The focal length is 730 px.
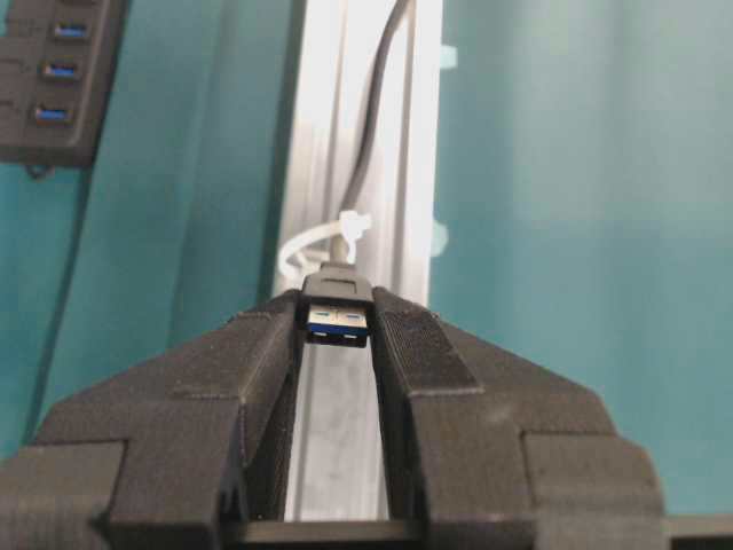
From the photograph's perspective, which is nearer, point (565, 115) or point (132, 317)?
point (132, 317)

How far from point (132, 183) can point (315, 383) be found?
12.4 centimetres

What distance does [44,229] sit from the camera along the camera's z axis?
1.002 ft

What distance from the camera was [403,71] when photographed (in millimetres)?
312

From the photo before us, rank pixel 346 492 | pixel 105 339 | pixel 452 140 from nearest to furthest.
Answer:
pixel 346 492, pixel 105 339, pixel 452 140

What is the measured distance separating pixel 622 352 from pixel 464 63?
0.150 meters

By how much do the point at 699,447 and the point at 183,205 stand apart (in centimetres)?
23.2

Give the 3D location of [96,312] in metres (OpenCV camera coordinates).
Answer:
(-0.103, 0.017, 0.292)

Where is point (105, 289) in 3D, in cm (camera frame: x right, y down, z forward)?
(-10.0, 0.8, 29.6)

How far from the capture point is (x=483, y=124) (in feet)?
1.088

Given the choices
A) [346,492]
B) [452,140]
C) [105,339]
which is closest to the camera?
[346,492]

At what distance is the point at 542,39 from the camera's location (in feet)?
1.142

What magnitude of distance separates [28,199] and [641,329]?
26.4cm

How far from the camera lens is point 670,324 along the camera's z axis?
30.2 cm

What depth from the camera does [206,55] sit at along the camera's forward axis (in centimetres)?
33.8

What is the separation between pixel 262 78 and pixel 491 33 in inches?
4.39

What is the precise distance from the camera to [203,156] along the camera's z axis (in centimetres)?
32.0

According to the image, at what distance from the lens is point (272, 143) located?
323 mm

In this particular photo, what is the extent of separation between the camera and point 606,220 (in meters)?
0.317

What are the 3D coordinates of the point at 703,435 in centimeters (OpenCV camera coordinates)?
(13.9, 6.6, 28.7)

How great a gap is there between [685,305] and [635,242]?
3.3 centimetres

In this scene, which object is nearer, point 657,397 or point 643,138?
point 657,397

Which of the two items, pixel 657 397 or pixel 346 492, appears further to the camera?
pixel 657 397
